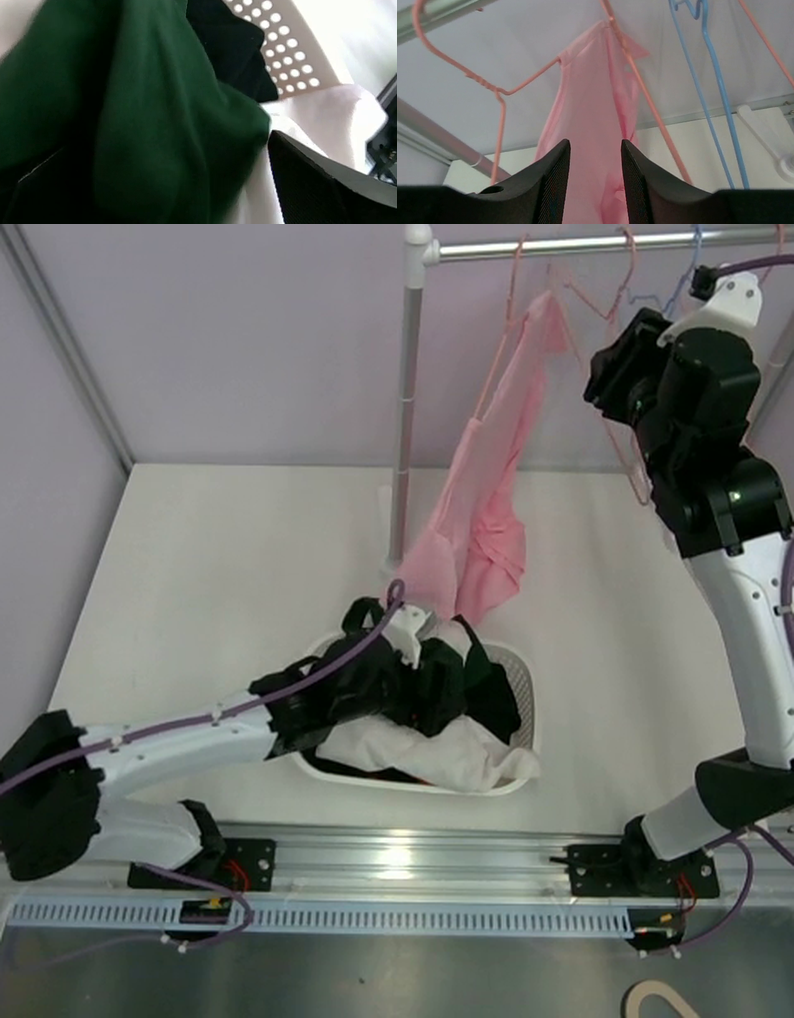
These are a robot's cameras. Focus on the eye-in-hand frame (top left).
Sideways move to line up with the dark green garment seen at (x=145, y=105), please.

left 0.4 inches

